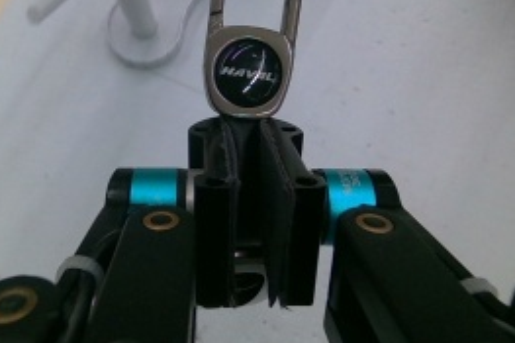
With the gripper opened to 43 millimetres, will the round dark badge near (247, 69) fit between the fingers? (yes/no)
yes

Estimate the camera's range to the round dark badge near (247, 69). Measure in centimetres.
about 11.6 centimetres

